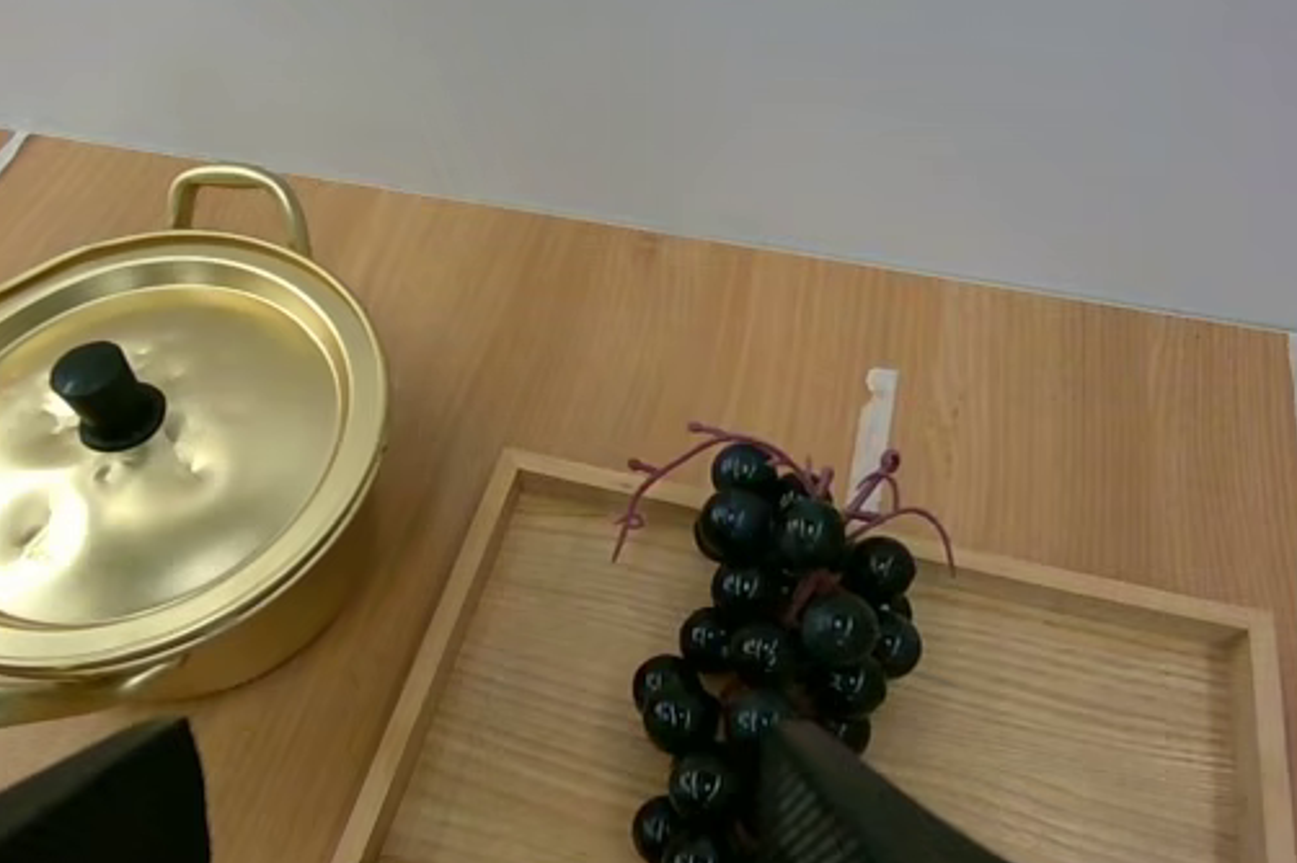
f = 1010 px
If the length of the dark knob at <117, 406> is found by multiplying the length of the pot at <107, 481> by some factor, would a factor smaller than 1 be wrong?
No.
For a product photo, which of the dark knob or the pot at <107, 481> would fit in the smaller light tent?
The dark knob.
